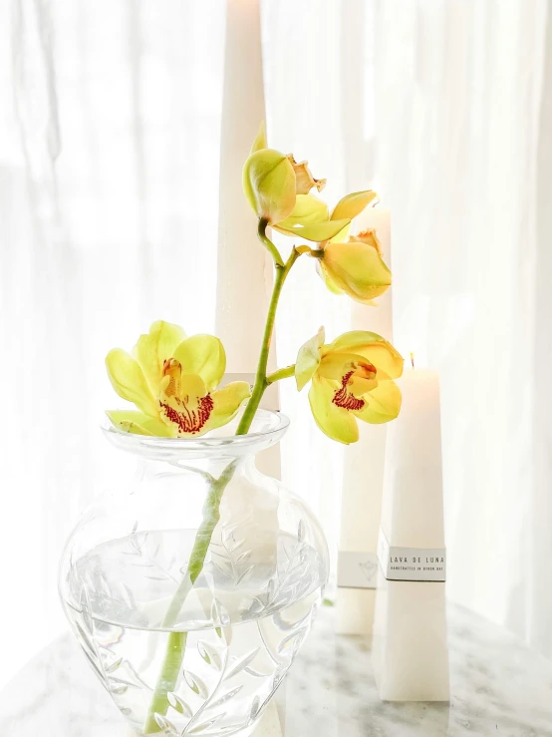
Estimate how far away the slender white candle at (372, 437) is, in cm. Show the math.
Edge pixels: (377, 205), (353, 634)
Physical size ≈ 38.4 cm
Size in pixels = √((377 - 353)² + (634 - 205)²) = 430 px
Focal length ≈ 710 px
Distance from the camera = focal length · physical size / size in pixels = 710 · 38.4 / 430 = 63.4 cm
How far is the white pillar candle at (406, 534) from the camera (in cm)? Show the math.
Edge pixels: (410, 368), (410, 702)
Physical size ≈ 25.4 cm
Size in pixels = 702 - 368 = 334 px
Distance from the camera = focal length · physical size / size in pixels = 710 · 25.4 / 334 = 54.0 cm
